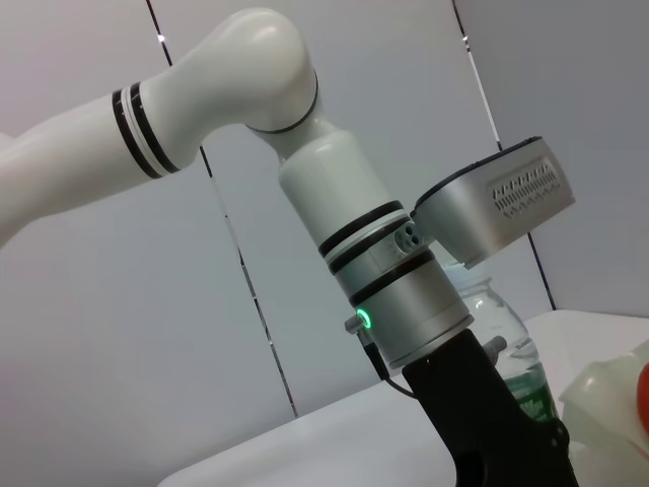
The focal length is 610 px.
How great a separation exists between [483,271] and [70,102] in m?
0.578

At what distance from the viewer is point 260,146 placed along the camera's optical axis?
81.2 centimetres

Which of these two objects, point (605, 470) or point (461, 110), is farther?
point (461, 110)

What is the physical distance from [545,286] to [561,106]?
0.277 metres

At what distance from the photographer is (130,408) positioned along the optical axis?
2.564ft

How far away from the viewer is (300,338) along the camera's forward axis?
2.716 feet

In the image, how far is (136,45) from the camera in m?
0.777

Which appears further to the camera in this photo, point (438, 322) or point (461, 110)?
point (461, 110)

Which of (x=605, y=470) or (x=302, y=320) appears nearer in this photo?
(x=605, y=470)

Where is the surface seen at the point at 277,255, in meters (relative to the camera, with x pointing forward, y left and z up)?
(0.820, 0.072, -0.013)

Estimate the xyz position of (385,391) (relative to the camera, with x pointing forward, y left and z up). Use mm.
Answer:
(799, -71, -189)

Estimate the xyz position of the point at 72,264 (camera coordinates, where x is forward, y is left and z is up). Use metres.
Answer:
(0.766, 0.320, -0.023)

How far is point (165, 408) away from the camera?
791mm

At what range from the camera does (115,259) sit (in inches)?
30.59

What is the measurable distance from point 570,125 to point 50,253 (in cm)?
64.6

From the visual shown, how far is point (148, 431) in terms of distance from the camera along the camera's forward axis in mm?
786

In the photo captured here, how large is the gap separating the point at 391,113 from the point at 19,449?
640 mm

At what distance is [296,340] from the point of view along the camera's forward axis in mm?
827

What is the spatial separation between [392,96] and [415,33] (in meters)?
0.093

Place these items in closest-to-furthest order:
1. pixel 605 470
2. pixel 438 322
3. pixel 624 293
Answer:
pixel 438 322
pixel 605 470
pixel 624 293

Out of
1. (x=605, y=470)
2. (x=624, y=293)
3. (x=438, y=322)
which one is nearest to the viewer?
(x=438, y=322)

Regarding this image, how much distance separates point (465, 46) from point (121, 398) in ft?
2.163

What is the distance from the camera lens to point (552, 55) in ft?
2.360
